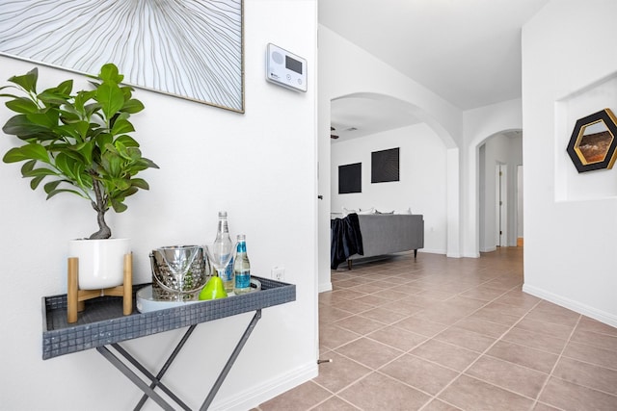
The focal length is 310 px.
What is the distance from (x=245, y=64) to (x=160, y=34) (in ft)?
1.22

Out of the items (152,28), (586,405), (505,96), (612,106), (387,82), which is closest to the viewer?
(152,28)

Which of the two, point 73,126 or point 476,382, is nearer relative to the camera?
point 73,126

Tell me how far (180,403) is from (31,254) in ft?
2.21

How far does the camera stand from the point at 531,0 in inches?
124

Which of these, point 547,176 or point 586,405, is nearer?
point 586,405

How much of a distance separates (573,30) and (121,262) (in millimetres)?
3990

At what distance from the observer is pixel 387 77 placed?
4.39 meters

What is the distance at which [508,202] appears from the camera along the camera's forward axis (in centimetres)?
820

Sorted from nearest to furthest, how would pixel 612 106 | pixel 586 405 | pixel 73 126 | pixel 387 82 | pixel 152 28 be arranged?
pixel 73 126, pixel 152 28, pixel 586 405, pixel 612 106, pixel 387 82

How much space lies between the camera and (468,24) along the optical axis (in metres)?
3.51

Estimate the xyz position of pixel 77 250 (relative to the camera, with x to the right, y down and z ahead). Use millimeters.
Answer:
(-628, 123, 842)

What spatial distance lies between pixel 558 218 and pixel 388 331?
2140 mm

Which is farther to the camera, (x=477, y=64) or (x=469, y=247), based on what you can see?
(x=469, y=247)

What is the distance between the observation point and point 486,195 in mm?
7223

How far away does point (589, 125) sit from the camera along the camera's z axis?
277 centimetres

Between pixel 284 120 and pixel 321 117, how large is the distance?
1982 mm

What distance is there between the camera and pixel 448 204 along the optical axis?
631cm

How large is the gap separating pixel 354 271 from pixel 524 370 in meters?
3.02

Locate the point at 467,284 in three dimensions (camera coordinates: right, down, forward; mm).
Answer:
(1944, 969, 3795)

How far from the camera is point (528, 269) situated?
3.44 meters

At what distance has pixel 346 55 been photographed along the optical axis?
3814 mm

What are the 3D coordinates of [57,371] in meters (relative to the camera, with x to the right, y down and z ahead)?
(-0.77, 0.51, 0.95)
